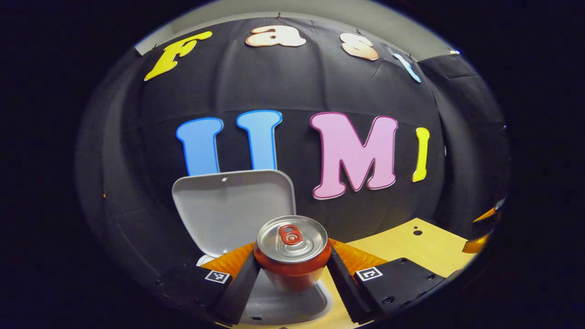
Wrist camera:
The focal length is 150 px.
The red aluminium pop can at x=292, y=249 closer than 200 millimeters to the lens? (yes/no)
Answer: yes
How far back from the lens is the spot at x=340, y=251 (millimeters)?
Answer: about 102 millimeters
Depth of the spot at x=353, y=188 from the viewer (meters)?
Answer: about 0.486 meters
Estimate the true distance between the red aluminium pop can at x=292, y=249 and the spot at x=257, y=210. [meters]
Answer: about 0.135 meters
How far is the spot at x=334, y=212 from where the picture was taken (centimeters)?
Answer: about 50.3 centimeters
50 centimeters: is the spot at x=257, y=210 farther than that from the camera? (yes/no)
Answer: no
